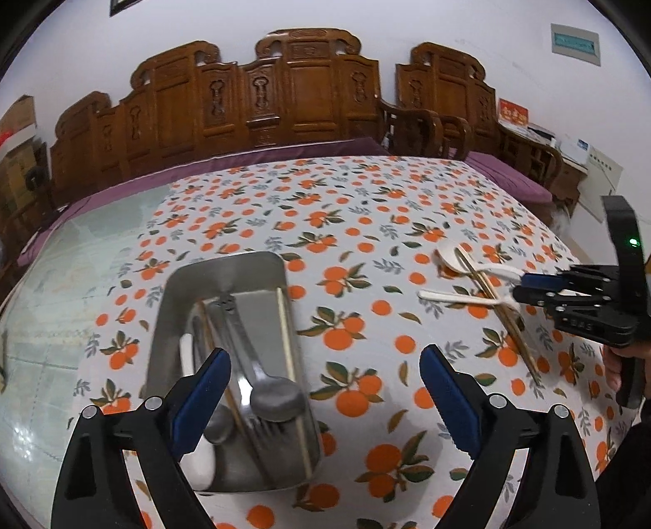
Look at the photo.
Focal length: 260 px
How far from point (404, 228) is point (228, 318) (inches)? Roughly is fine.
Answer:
11 inches.
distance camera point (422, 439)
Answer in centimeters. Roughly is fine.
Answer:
16 centimeters.
